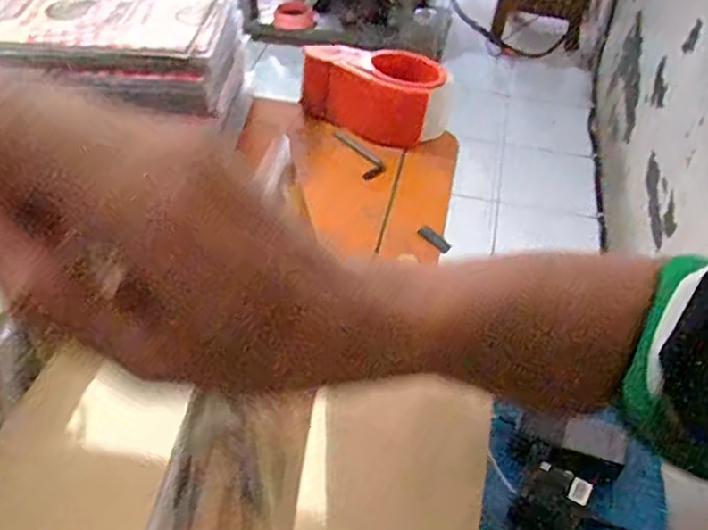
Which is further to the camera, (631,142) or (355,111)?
(631,142)

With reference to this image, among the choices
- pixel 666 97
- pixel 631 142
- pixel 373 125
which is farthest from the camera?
pixel 631 142

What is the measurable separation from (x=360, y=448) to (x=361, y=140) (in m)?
0.333

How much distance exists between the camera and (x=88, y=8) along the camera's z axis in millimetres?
600

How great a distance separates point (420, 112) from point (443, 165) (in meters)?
0.063

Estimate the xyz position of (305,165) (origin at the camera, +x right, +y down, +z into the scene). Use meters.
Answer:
(-0.047, -0.098, 0.656)

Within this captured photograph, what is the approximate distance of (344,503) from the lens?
0.378 metres

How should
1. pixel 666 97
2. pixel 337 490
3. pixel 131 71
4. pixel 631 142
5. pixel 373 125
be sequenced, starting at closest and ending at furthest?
pixel 337 490
pixel 131 71
pixel 373 125
pixel 666 97
pixel 631 142

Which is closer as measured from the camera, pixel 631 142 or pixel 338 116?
pixel 338 116

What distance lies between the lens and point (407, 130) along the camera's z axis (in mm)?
614

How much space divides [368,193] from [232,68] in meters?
0.166

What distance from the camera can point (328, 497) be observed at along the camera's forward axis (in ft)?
1.230

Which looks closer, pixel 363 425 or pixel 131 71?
pixel 363 425

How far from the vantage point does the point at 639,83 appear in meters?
1.857

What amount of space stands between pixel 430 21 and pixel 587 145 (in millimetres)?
979

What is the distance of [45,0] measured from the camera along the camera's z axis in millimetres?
604

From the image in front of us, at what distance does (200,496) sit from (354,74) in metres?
0.460

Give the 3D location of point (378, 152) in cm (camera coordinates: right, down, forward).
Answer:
(2.3, -10.7, 62.5)

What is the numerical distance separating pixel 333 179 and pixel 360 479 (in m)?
0.319

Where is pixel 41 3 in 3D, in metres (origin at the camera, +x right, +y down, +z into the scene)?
(-0.272, -0.229, 0.602)

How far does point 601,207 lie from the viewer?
1.839 metres

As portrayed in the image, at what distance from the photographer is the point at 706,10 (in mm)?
1819

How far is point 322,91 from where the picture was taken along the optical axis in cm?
65.2
